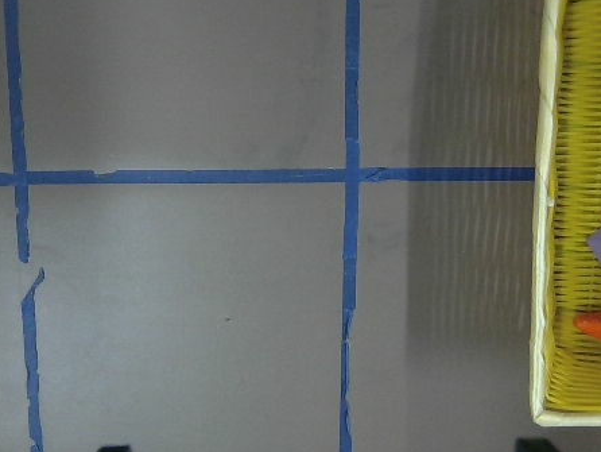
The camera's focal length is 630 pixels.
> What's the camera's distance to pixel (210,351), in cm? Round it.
approximately 48cm
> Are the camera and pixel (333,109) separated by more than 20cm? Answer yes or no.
yes
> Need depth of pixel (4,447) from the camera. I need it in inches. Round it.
approximately 19in
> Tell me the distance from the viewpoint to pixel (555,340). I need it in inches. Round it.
approximately 18in
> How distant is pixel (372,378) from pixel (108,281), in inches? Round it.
approximately 8in
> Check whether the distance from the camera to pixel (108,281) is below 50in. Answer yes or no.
yes
